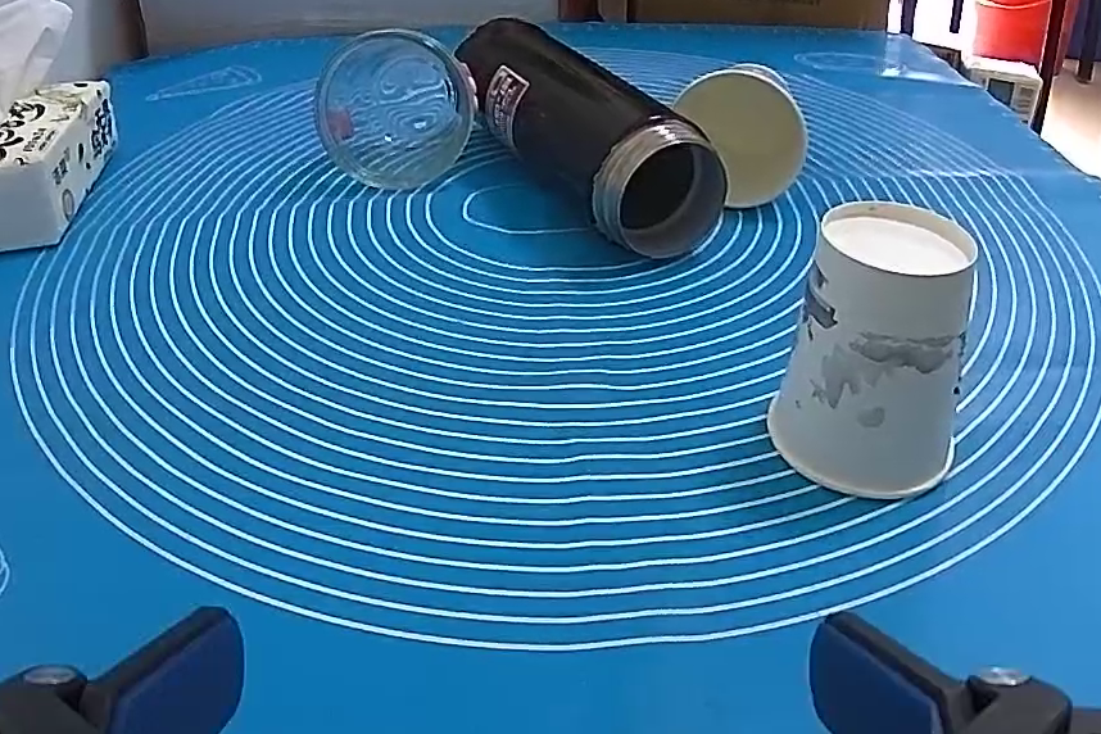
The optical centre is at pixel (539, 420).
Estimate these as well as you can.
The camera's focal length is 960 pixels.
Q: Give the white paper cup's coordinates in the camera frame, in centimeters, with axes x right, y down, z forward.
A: 10.5, -1.3, 27.6
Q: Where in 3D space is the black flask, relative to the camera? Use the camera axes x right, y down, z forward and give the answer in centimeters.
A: 2.8, -11.6, 41.1
